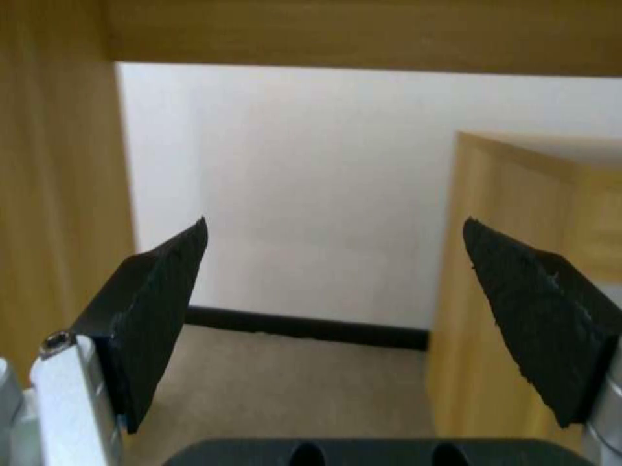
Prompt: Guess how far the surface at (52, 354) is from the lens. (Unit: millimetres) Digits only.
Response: 66

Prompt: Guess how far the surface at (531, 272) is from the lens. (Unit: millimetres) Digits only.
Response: 90

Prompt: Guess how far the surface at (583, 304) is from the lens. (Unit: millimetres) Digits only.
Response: 76

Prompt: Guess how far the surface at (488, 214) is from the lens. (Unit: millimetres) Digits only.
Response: 529

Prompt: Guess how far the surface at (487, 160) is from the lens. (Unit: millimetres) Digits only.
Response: 539

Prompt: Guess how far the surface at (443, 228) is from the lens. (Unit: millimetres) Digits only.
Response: 815

